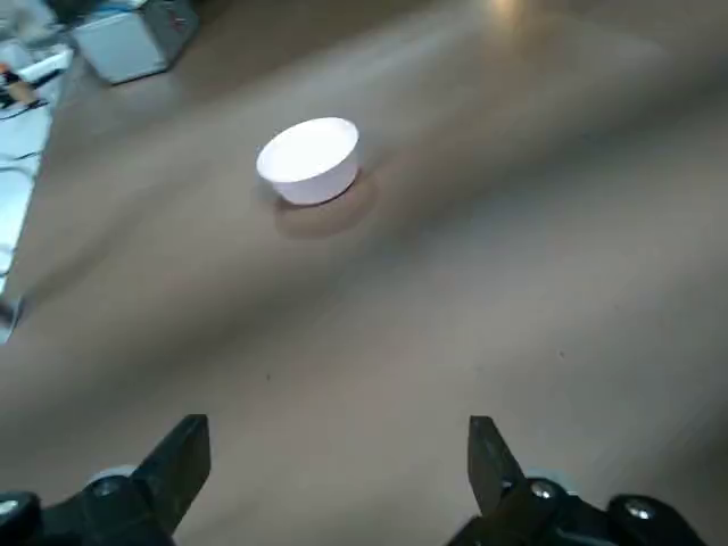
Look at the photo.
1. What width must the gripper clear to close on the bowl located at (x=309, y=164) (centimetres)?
11.7
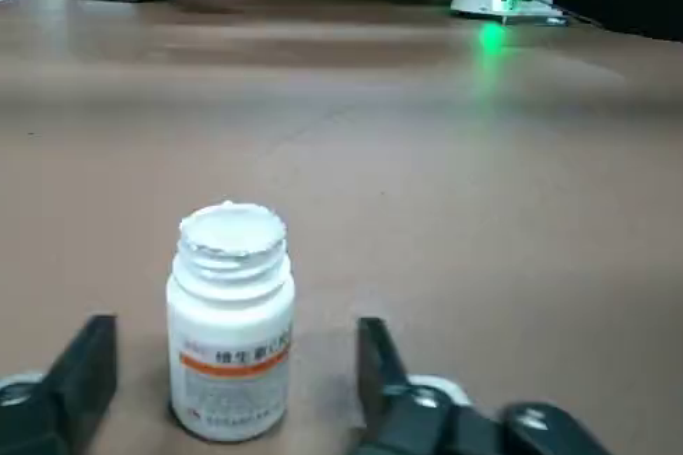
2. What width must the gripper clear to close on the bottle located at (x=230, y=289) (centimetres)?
3.1
